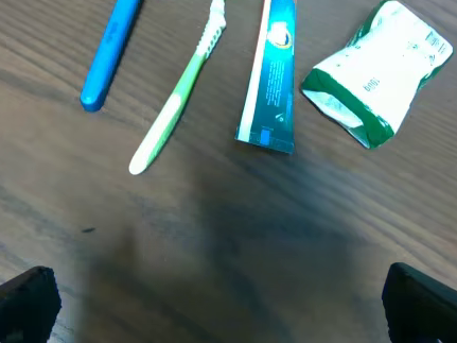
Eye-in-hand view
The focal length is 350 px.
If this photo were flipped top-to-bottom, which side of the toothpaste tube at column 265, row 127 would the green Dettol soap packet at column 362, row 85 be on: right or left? right
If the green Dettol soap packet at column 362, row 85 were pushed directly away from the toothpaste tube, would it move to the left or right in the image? right
